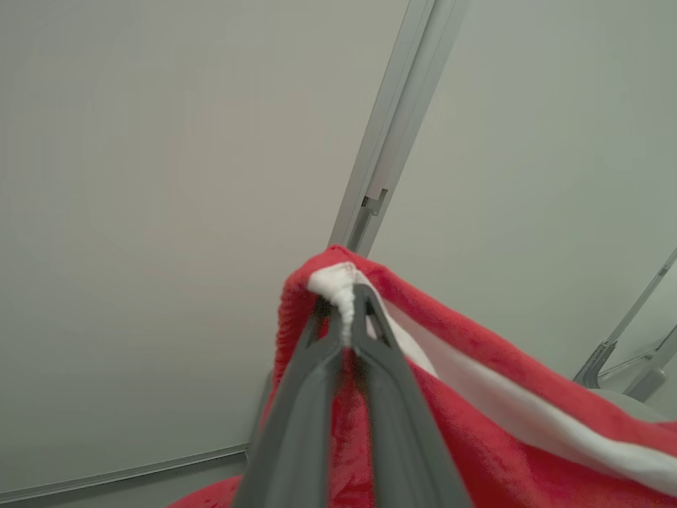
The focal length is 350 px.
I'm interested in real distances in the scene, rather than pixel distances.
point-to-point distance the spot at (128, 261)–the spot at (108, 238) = 27mm
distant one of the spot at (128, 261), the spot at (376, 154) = the spot at (376, 154)
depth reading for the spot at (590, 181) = 629mm
